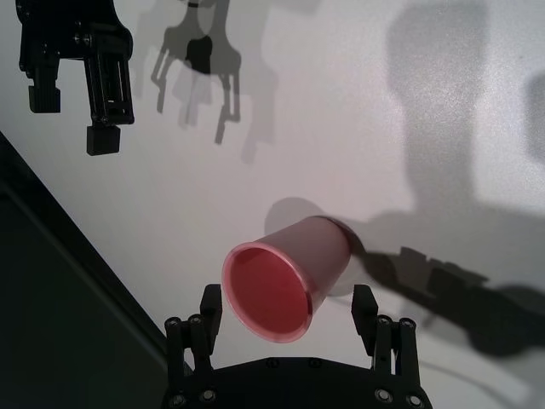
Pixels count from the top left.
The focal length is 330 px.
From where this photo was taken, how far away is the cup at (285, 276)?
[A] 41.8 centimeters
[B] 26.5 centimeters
B
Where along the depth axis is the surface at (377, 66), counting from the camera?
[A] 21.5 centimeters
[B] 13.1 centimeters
A
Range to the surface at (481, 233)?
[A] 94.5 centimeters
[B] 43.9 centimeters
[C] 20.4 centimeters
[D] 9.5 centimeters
C
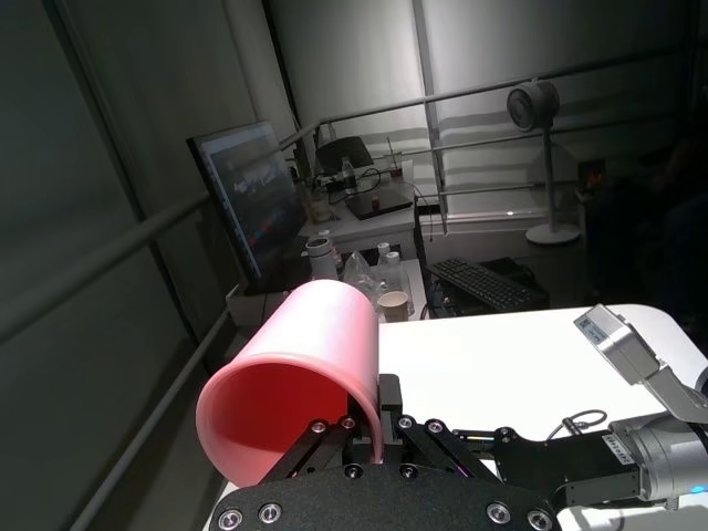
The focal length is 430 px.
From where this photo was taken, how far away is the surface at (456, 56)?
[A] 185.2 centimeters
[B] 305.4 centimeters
B
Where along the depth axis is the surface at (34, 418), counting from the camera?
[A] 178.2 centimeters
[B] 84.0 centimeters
B
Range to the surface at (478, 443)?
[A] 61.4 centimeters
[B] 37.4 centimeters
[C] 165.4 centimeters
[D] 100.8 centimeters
B
